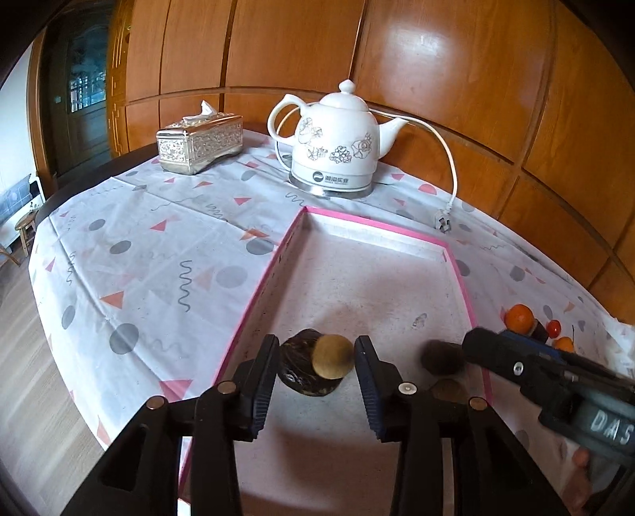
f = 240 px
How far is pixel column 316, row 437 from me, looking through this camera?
It's about 13 cm away.
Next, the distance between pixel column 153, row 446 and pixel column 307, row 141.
About 39 cm, straight-line.
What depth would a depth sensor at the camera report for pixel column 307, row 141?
Pixel column 307, row 141 sits about 33 cm away.
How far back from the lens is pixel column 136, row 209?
That's 29 cm.
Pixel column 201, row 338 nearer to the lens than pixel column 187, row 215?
Yes
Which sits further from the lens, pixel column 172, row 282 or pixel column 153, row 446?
The more distant is pixel column 172, row 282.
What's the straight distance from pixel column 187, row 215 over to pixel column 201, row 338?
Approximately 20 cm.
